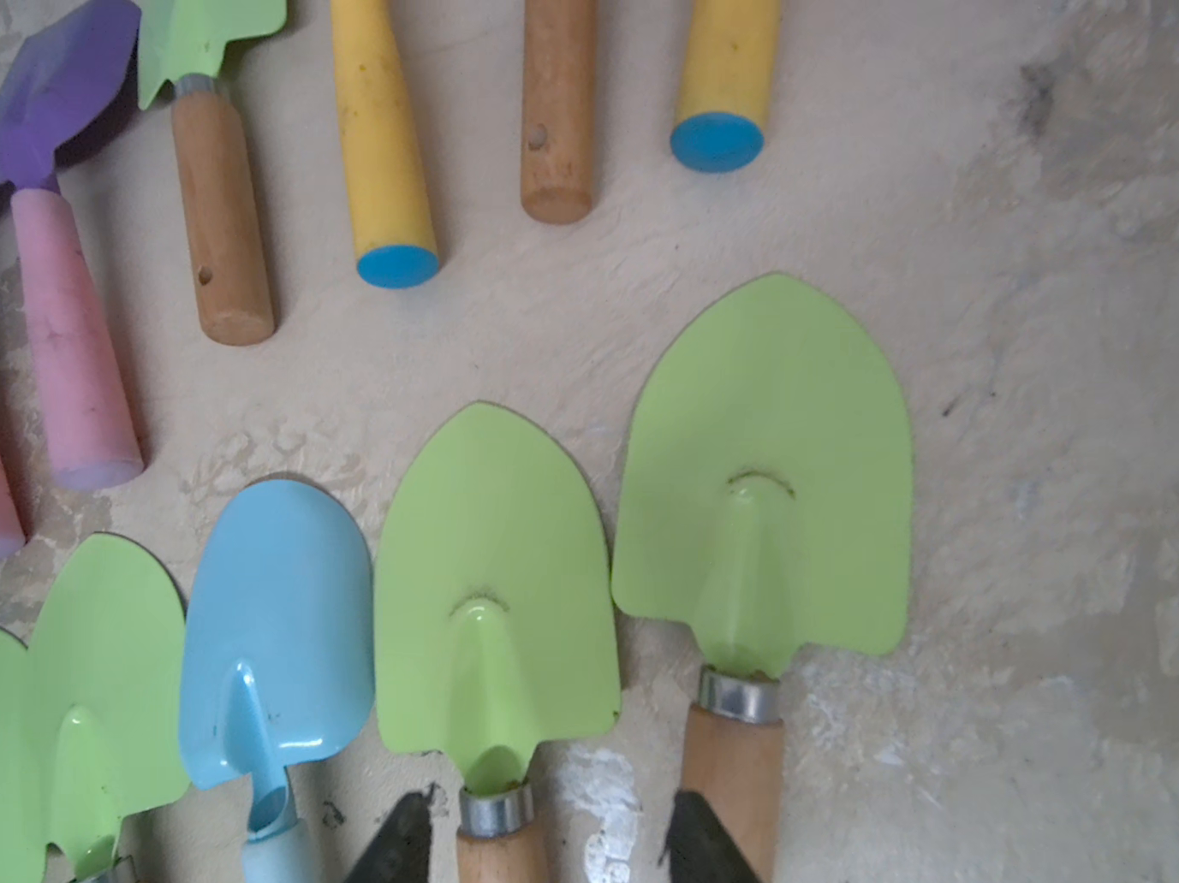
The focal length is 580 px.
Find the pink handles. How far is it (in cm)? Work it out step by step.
Location: (66, 357)
Edge pixels: (31, 189), (102, 488)
Span in pixels = sqrt((102 - 31)^2 + (488 - 189)^2) = 307 px
Physical span: about 10.4 cm
Depth = focal length * physical span / span in pixels = 580 * 10.4 / 307 = 19.6 cm
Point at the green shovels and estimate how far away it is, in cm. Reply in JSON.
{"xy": [494, 579], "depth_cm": 17.5}
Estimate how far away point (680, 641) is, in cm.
16.3
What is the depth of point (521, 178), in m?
0.172
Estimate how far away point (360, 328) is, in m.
0.200
